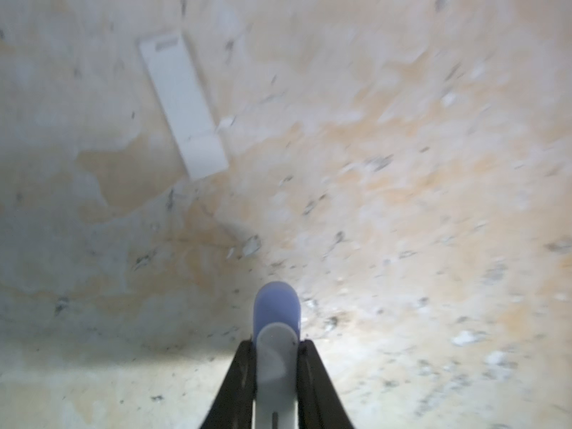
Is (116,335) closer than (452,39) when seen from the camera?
Yes

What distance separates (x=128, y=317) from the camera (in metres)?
0.109

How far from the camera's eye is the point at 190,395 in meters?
0.116

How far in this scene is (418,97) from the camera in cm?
13.0

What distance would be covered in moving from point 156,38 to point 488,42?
0.570 feet

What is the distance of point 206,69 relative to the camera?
10.9 cm

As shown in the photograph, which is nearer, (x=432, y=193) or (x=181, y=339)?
(x=181, y=339)

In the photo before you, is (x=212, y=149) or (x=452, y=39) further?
(x=452, y=39)

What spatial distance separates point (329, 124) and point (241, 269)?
8.0 centimetres

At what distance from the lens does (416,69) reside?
0.424 feet

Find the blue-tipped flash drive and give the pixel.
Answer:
[276,312]

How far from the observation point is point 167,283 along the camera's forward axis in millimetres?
111

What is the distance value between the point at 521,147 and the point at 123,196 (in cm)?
21.7

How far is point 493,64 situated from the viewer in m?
0.138

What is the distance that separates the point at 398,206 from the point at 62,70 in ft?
0.546

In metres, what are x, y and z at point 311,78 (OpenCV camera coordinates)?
(0.013, -0.063, 0.119)

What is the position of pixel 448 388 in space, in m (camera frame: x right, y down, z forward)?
(0.097, 0.097, 0.145)

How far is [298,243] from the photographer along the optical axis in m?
0.122
